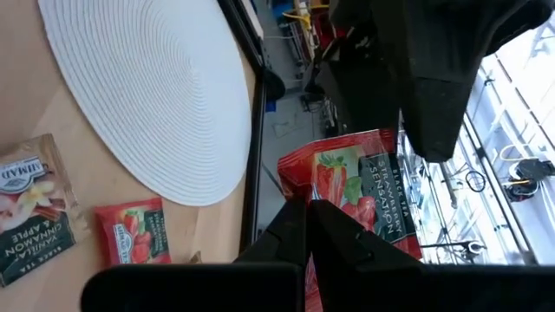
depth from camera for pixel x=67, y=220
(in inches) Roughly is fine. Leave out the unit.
7
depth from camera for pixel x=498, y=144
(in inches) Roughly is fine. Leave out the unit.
148
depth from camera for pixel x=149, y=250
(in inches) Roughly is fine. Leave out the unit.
10
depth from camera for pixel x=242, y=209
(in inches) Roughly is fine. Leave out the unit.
18
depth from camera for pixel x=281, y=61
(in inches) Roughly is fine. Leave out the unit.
146
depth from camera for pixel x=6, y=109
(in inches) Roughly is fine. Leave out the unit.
7
